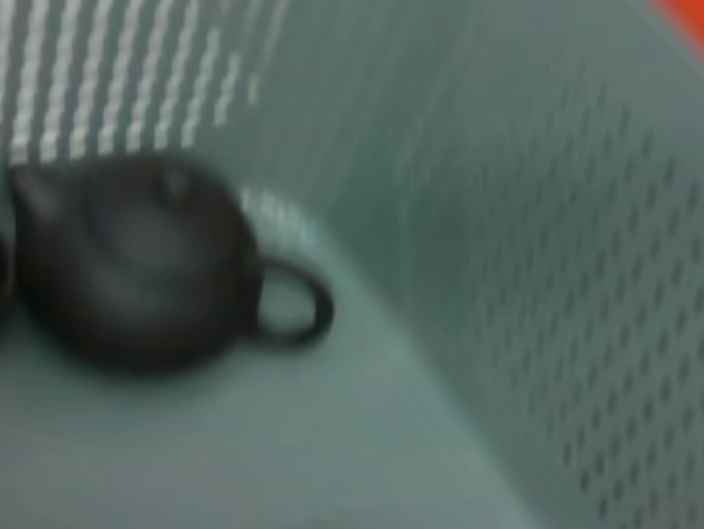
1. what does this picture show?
a blurry view of a dark teapot sitting inside a grayish-green basket with holes in its sides.
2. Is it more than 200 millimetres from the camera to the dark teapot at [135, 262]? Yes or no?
Yes
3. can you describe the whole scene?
a dark, rounded teapot sits on the left side of a grayish-green plastic basket, with its looped handle pointing right. the basket walls have rows of small holes, and a bit of orange-red shows in the top right corner. the whole image is pretty blurry.
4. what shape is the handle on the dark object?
a rounded loop
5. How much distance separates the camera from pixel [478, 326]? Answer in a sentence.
The camera is separated from pixel [478, 326] by 435 millimetres.
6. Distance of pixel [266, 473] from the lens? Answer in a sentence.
Measured from the camera, pixel [266, 473] is 418 millimetres away.
